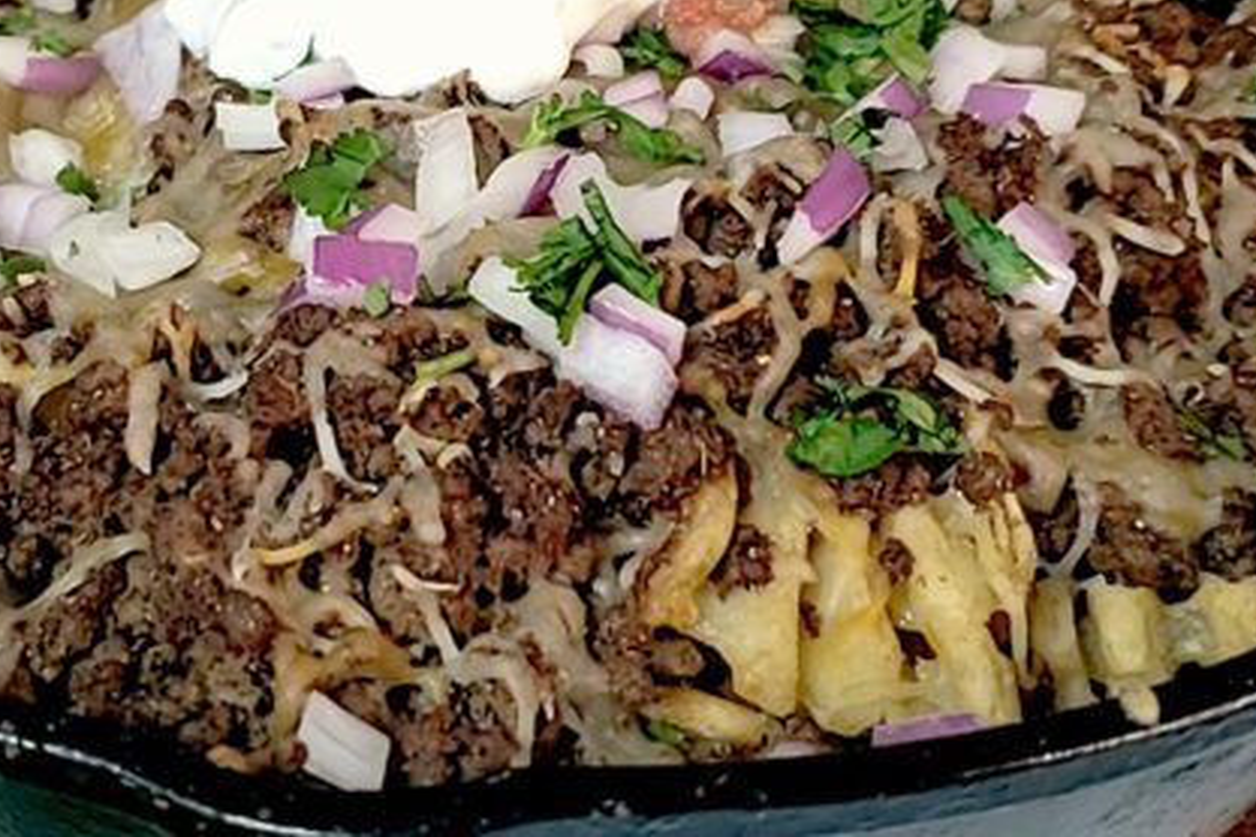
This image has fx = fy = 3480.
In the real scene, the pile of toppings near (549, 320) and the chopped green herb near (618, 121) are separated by 4.8 cm, point to point.
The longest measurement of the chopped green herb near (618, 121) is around 2.2 cm.
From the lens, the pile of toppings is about 41.9 cm away.
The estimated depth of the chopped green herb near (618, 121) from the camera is 45.9 cm.
